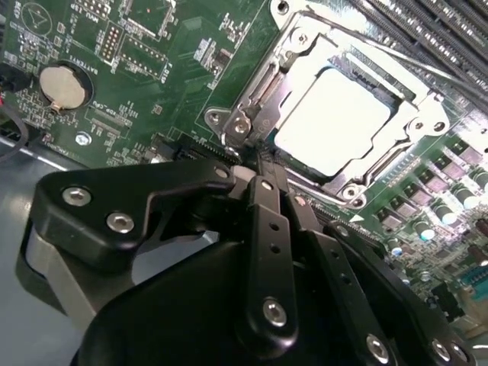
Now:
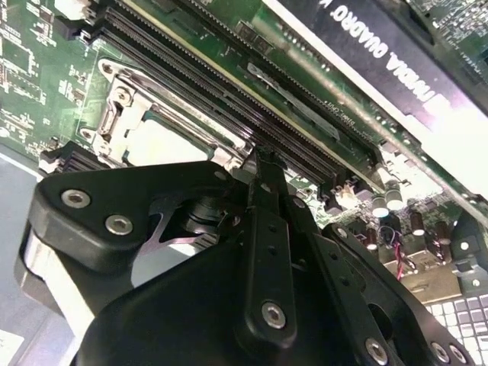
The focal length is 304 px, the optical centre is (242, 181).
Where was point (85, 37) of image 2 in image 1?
out of view
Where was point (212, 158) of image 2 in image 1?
[394, 116]
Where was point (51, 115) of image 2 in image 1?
[167, 98]
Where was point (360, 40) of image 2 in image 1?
out of view
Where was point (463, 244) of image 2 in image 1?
out of view
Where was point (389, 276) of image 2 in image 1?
on the gripper
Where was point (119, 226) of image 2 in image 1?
on the gripper
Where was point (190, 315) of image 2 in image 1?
on the gripper
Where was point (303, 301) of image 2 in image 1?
on the gripper
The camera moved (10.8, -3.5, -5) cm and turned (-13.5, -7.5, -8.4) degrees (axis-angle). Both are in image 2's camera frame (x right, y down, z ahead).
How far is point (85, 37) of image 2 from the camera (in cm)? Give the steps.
In image 1: out of view, so can't triangulate
Depth by eye ≈ 12.3 cm
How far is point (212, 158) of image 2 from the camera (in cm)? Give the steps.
In image 1: (394, 116)
Lens distortion: small
With the camera's turn undone = (394, 116) rotated by (13.5, 7.5, 8.4) degrees = (478, 57)
Disparity in x = 478 - 212 = 266 px
Pixels from centre = 478 - 242 = 236 px
Depth = (focal length · move right - pixels from centre · move ahead) / disparity = (304 · 10.8 - 236 · (-5)) / 266 = (3283.2 - (-1180)) / 266 = 4463.2 / 266 = 16.8 cm
